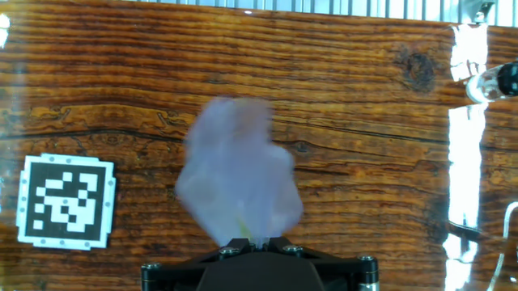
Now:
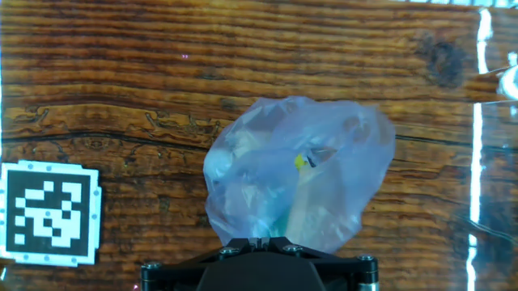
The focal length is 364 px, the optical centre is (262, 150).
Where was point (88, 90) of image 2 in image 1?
[107, 92]
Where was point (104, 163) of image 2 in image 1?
[119, 157]
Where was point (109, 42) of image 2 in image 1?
[127, 50]
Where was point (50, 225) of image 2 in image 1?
[67, 212]
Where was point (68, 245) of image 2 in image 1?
[82, 230]
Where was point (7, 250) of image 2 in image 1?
[26, 234]
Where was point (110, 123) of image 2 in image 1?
[125, 121]
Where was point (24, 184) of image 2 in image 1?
[45, 175]
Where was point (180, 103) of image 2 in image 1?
[189, 104]
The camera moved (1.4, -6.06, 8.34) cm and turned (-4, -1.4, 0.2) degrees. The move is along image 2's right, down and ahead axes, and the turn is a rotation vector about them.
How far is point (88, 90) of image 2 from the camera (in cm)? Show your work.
Match in image 1: (107, 92)
Lens distortion: small
Corrected for the turn = (107, 92) rotated by (4, 1.4, -0.2) degrees = (115, 67)
Disparity in x = 115 - 88 = 27 px
Pixels from centre = 115 - 262 = -147 px
Depth = (focal length * move right - pixels from centre * move ahead) / disparity = (364 * 1.4 - (-147) * 8.34) / 27 = (509.6 - (-1225.98)) / 27 = 1735.58 / 27 = 64.3 cm
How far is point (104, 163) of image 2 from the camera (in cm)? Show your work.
Match in image 1: (119, 157)
Lens distortion: small
Corrected for the turn = (119, 157) rotated by (4, 1.4, -0.2) degrees = (129, 132)
Disparity in y = 132 - 163 = -31 px
Pixels from centre = 132 - 150 = -18 px
Depth = (focal length * move down - pixels from centre * move ahead) / disparity = (364 * (-6.06) - (-18) * 8.34) / (-31) = (-2205.84 - (-150.12)) / (-31) = -2055.72 / (-31) = 66.3 cm
